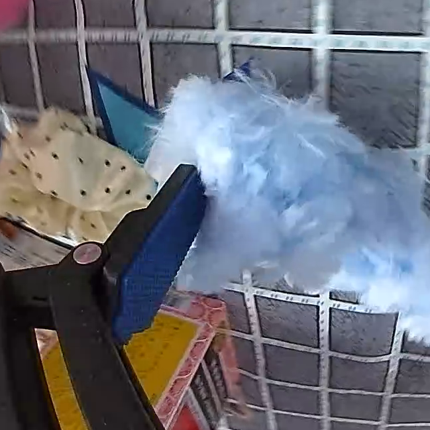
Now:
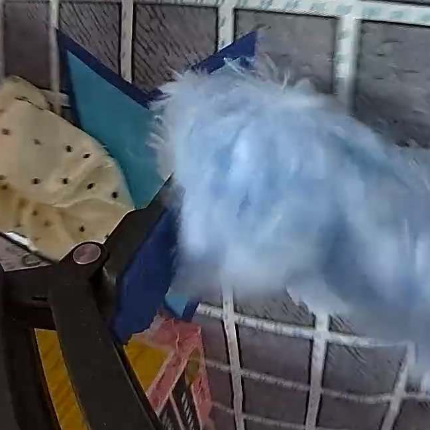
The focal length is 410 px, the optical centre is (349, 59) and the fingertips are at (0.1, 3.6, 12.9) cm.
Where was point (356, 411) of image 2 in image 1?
[361, 371]
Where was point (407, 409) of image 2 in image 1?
[404, 368]
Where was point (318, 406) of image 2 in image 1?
[328, 367]
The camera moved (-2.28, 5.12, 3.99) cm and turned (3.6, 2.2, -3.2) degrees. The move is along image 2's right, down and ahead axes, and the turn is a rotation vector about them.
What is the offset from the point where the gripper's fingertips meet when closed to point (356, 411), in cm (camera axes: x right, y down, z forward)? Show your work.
Same point in image 1: (361, 371)
Lens distortion: too large to triangulate
Depth: about 13.7 cm
Right of the camera: about 0.3 cm
Down from the camera: about 16.3 cm
From the fingertips = (right, down, depth) - fingertips = (0.3, 16.3, 13.7) - (0.1, 3.6, 12.9) = (0.2, 12.7, 0.8) cm
Would the fingertips close on that exact spot? no
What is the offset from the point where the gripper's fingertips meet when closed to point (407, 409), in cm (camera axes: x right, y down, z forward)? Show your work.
Same point in image 1: (404, 368)
Lens distortion: too large to triangulate
Depth: about 13.5 cm
Right of the camera: about 2.7 cm
Down from the camera: about 16.0 cm
From the fingertips = (right, down, depth) - fingertips = (2.7, 16.0, 13.5) - (0.1, 3.6, 12.9) = (2.6, 12.4, 0.6) cm
Would the fingertips close on that exact spot? no
